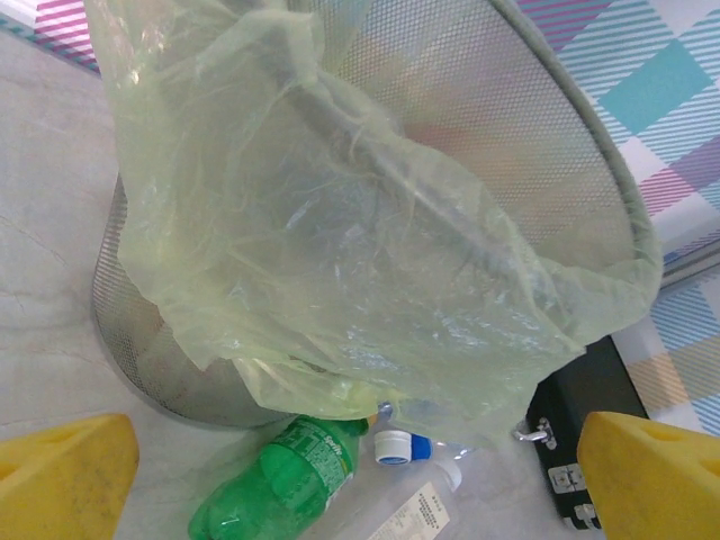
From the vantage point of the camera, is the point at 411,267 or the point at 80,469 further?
the point at 411,267

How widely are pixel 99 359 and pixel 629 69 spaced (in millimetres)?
573

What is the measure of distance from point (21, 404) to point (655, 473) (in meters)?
0.32

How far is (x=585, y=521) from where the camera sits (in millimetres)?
475

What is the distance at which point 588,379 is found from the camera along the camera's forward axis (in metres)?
0.56

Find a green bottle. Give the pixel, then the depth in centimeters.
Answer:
[281, 484], 28.2 centimeters

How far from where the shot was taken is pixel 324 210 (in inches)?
4.41

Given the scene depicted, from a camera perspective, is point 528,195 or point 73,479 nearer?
point 73,479

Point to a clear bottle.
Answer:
(411, 506)

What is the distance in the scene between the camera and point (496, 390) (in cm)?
14.6

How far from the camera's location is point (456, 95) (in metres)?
0.32

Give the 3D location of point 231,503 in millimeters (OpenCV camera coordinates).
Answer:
(-74, 140, 264)

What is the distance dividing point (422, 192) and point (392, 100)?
0.870 ft

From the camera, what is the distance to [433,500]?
1.114 ft

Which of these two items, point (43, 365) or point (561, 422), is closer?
point (43, 365)

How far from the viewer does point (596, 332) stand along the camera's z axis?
13.7 centimetres

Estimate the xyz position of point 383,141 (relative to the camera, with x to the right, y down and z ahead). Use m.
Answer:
(0.007, -0.029, 0.099)

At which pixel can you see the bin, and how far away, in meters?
(371, 214), 0.109 meters

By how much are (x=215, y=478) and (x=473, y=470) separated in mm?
274

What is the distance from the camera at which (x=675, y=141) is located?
0.55 metres
